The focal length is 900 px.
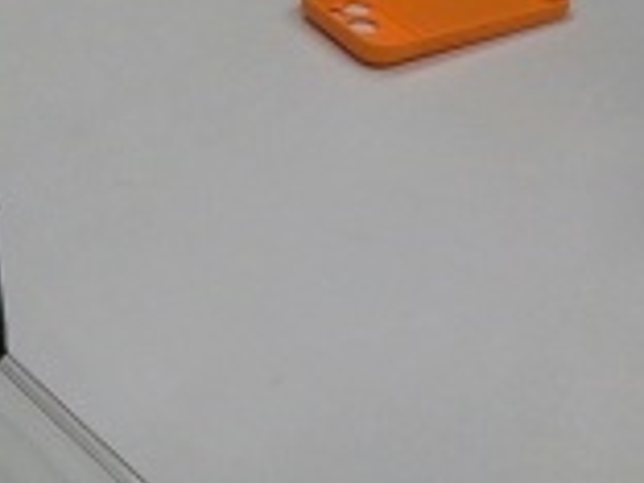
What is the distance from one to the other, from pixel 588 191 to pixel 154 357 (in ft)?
0.666

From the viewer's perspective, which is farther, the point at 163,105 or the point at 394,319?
the point at 163,105

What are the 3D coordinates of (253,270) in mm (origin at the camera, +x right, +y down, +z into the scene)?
(-25, 10, 339)

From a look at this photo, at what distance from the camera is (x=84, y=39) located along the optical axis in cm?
45.3

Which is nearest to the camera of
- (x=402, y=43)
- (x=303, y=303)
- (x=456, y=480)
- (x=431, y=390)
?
(x=456, y=480)

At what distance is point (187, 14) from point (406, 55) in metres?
0.122

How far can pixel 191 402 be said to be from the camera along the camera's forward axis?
0.955 feet

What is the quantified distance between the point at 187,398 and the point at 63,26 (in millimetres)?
250

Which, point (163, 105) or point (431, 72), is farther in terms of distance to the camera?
point (431, 72)

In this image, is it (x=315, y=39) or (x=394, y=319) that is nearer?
(x=394, y=319)

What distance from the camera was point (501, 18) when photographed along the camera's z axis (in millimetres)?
483

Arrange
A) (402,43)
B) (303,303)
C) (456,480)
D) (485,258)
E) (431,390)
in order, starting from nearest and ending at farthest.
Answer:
(456,480)
(431,390)
(303,303)
(485,258)
(402,43)

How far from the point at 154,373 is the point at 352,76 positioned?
209mm

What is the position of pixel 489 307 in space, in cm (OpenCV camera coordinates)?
(6.2, 2.4, 33.3)

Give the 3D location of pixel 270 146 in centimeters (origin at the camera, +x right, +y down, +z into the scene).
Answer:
(-2.3, -4.3, 39.7)

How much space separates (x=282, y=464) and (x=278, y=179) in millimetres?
141

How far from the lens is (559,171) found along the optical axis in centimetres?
40.0

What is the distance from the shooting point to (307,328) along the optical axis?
318 mm

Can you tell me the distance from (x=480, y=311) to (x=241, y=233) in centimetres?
9.7

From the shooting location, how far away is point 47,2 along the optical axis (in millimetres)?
479

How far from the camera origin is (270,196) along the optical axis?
37.1cm

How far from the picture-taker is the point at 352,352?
312 millimetres

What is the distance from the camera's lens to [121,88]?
1.390ft
